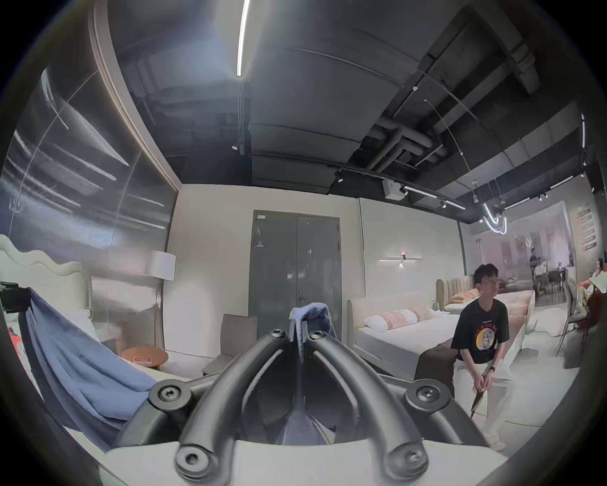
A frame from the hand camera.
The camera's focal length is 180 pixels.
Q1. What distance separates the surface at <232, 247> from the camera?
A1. 2.5 meters

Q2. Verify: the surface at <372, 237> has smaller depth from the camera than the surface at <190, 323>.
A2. no

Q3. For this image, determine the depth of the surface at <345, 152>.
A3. 2.1 meters

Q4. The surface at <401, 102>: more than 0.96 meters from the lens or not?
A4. yes

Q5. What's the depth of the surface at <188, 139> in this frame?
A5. 2.6 meters

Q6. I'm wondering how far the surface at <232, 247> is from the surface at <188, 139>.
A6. 2.4 meters

